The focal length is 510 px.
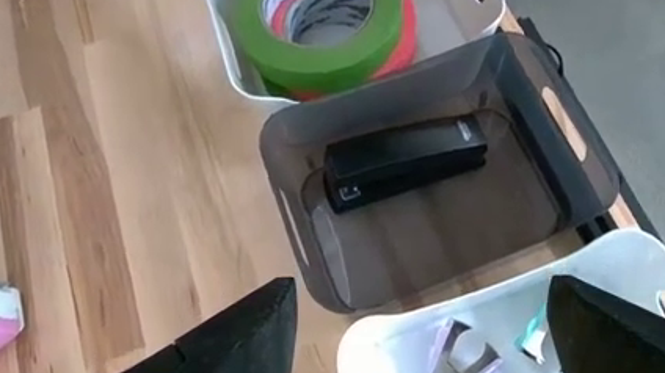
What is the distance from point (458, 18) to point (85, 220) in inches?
13.47

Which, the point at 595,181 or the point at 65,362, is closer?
the point at 595,181

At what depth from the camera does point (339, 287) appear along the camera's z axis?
1.197ft

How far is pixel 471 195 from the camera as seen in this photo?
376mm

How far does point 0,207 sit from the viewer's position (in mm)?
427

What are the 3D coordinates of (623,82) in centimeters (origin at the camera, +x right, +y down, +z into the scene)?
(82.2, -29.6, 136.6)

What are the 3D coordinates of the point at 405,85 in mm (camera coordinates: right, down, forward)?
(52, -70, 355)

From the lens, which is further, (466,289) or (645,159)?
(645,159)

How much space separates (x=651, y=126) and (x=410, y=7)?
122.9 cm

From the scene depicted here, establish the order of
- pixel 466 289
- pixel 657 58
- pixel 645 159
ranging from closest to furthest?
pixel 466 289 → pixel 645 159 → pixel 657 58

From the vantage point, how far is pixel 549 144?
0.349 m

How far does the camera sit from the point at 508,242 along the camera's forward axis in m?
0.358

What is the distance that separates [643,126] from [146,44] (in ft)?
4.305

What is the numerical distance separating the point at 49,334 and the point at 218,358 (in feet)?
1.222

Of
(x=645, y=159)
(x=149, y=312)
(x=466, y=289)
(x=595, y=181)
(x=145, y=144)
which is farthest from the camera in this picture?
(x=645, y=159)

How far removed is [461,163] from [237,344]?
31.6cm

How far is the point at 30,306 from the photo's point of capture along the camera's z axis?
0.391m

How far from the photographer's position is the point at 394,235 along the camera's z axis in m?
0.373

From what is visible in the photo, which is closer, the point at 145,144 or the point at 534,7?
the point at 145,144

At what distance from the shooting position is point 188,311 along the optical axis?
374 millimetres

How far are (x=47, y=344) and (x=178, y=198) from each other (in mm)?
137

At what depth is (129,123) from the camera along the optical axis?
0.444 m

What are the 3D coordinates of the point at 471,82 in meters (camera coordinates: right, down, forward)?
(0.104, -0.078, 0.374)
